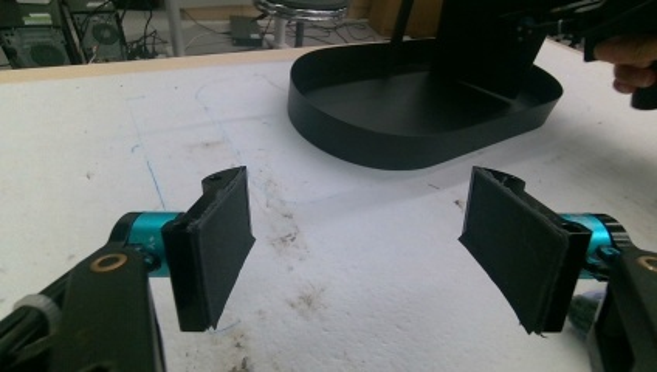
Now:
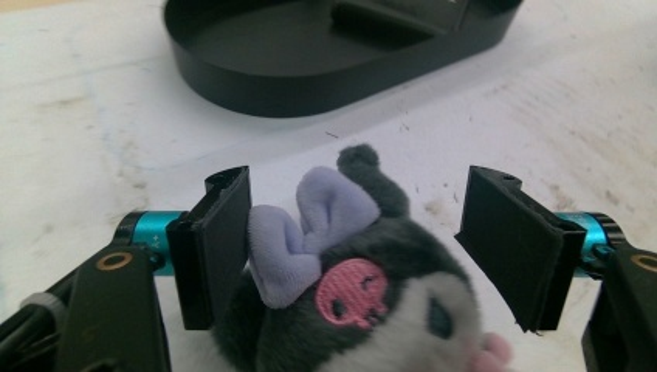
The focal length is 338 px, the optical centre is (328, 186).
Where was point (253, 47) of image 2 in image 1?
[349, 112]
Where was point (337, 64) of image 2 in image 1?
[420, 131]
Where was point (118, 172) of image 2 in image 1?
[266, 204]
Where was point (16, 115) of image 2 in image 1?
[170, 152]
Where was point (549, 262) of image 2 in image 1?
on the gripper
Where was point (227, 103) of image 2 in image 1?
[344, 154]
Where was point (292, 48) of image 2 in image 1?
[381, 116]
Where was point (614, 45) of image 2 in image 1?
[634, 132]
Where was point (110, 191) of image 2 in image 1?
[264, 218]
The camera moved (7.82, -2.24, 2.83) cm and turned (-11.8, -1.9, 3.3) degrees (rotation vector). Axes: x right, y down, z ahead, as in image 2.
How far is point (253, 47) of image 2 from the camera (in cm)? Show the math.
Match in image 1: (349, 112)
Lens distortion: small
With the camera's turn undone = (349, 112) rotated by (11.8, 1.9, -3.3) degrees = (355, 33)
Disparity in x = 355 − 253 = 102 px
Pixels from centre = 355 − 328 = 27 px
Depth = (focal length × move right − pixels from centre × move ahead) / disparity = (338 × 7.82 − 27 × 2.83) / 102 = (2643.16 − 76.41) / 102 = 2566.75 / 102 = 25.2 cm
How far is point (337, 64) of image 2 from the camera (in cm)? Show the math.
Match in image 1: (420, 131)
Lens distortion: small
With the camera's turn undone = (420, 131) rotated by (11.8, 1.9, -3.3) degrees = (432, 49)
Disparity in x = 432 − 337 = 95 px
Pixels from centre = 432 − 328 = 104 px
Depth = (focal length × move right − pixels from centre × move ahead) / disparity = (338 × 7.82 − 104 × 2.83) / 95 = (2643.16 − 294.32) / 95 = 2348.84 / 95 = 24.7 cm
